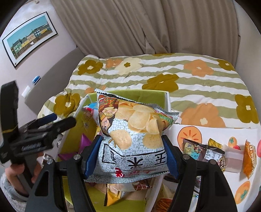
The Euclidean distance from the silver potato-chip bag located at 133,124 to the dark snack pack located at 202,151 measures 19 centimetres.
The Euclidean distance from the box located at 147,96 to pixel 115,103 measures 16 centimetres.
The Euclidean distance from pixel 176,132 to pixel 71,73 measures 128 centimetres.
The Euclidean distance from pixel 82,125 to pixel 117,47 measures 116 centimetres.
